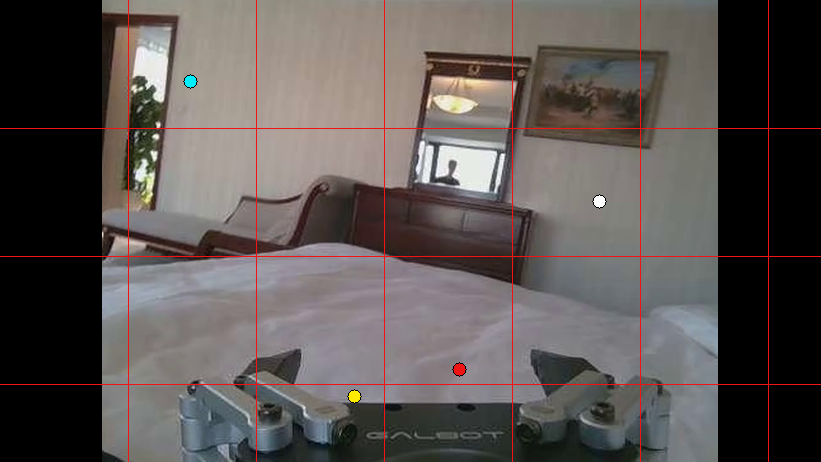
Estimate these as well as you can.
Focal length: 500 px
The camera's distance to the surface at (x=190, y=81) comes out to 4.3 metres.
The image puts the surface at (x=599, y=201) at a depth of 3.3 metres.
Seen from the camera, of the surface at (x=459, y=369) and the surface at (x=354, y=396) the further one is the surface at (x=459, y=369).
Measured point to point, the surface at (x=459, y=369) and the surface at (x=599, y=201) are 3.0 metres apart.
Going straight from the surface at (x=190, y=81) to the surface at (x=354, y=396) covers 4.5 metres.
